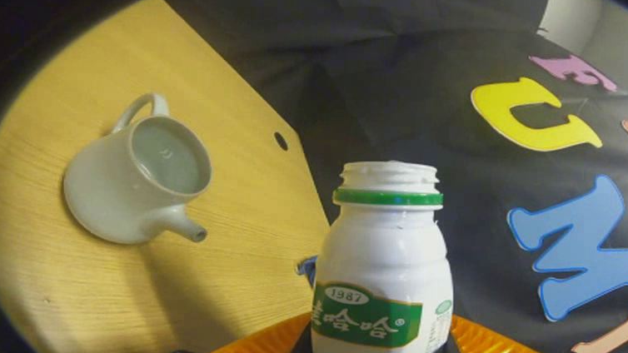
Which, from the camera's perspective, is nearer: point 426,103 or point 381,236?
point 381,236

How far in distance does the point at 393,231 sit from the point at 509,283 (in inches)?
19.08

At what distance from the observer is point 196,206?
0.762 ft

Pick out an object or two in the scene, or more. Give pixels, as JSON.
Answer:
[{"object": "white ceramic teapot", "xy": [137, 171]}, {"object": "pale wooden desk", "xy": [73, 288]}, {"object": "green label", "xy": [369, 322]}]

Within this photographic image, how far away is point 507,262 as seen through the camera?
36.1 centimetres

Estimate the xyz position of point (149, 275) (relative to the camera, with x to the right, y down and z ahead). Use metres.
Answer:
(-0.127, 0.069, 0.139)

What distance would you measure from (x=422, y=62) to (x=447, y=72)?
0.208 ft

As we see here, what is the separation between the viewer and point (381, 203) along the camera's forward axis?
84 mm

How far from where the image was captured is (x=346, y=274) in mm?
81

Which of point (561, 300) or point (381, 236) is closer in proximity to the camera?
point (381, 236)

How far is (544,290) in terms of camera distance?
0.990ft

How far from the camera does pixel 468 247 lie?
1.339 feet

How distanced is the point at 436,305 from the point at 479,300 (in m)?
0.442

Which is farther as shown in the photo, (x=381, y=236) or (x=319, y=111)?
(x=319, y=111)

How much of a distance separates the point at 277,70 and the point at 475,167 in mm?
525

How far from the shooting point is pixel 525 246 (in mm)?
356

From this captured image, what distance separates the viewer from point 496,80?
45.6cm

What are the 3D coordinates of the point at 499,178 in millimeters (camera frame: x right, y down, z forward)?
(390, -20, 435)
